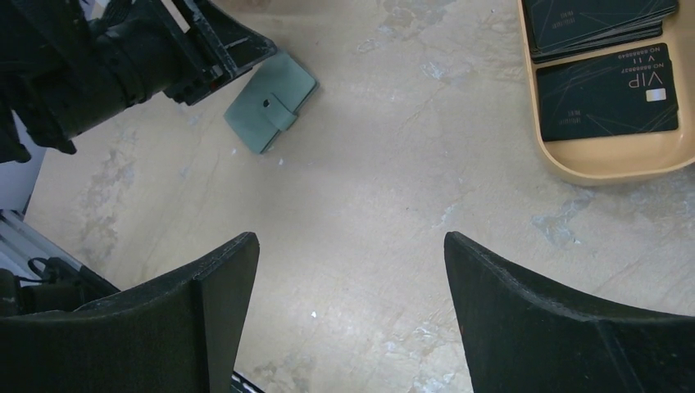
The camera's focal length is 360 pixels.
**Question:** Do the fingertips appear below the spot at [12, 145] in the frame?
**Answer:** yes

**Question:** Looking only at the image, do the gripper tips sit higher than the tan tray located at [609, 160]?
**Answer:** no

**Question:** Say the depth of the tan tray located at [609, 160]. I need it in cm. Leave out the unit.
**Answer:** 26.1

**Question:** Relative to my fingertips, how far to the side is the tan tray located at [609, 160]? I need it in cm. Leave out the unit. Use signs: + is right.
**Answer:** +19.1

